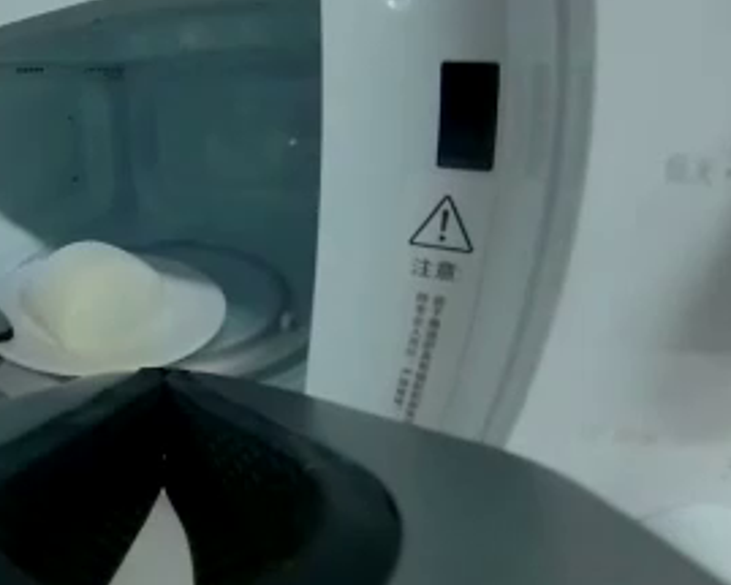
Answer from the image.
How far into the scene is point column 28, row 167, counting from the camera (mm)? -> Approximately 254mm
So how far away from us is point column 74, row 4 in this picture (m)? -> Approximately 0.076m
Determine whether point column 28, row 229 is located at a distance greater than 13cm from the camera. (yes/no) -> Yes
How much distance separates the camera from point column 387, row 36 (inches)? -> Approximately 3.0in
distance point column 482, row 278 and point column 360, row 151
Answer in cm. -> Approximately 3.7cm
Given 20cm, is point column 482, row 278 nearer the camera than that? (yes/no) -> Yes
